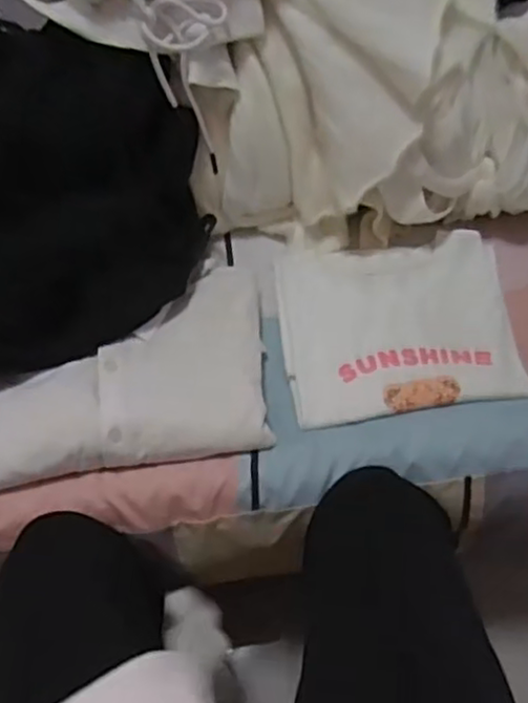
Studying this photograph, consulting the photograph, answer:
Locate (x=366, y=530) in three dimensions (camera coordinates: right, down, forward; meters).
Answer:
(0.094, 0.163, 0.636)

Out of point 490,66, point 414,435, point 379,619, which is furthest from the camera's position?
point 490,66

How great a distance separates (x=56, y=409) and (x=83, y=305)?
0.370 ft

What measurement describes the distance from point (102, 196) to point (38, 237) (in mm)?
77

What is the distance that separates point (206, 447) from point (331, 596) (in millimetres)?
177

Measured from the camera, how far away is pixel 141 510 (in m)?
0.652

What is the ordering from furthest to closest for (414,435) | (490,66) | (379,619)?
(490,66)
(414,435)
(379,619)

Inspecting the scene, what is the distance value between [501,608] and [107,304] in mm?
699

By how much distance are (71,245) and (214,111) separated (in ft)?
0.677

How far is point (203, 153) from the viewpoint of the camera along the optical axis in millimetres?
780

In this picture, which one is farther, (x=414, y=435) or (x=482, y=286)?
(x=482, y=286)

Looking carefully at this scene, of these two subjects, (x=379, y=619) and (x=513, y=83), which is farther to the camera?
(x=513, y=83)

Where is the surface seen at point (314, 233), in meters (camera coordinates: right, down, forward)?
(0.060, -0.138, 0.854)

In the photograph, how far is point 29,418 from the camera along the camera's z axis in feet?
2.101

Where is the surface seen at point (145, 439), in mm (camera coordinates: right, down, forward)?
(-108, 81, 649)

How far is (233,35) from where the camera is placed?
2.349 feet

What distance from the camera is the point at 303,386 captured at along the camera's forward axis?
2.394 ft

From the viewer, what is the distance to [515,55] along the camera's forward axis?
0.745 meters

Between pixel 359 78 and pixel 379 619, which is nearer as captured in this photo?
pixel 379 619

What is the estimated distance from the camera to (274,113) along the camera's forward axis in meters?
0.759

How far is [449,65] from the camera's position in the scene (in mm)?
727

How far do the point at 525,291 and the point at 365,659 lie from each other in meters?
0.451

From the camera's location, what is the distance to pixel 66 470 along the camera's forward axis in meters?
0.645
